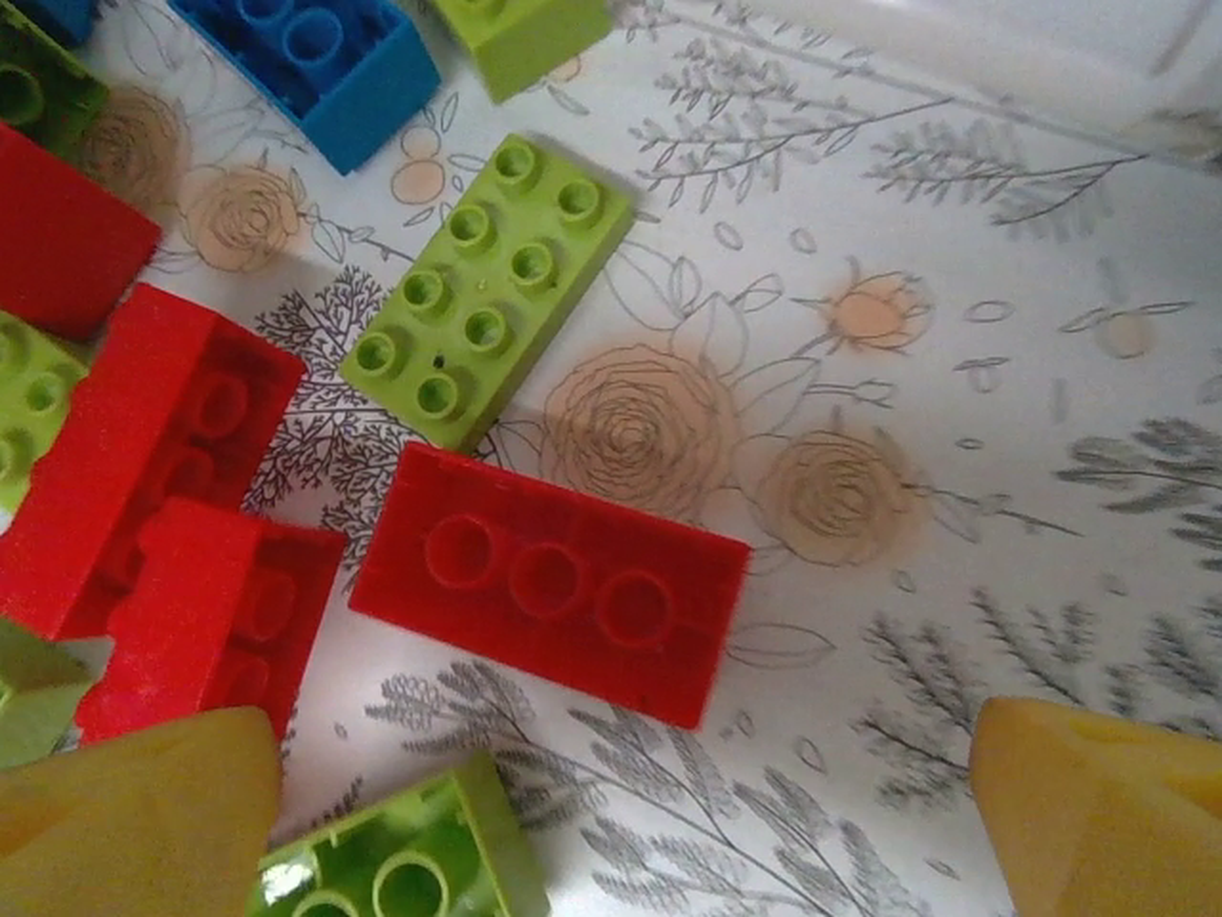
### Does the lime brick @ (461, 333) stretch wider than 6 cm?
No

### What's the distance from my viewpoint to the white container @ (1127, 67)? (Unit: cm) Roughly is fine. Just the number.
12

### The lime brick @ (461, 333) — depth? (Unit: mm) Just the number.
146

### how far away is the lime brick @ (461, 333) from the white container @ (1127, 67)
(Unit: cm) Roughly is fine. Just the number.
12

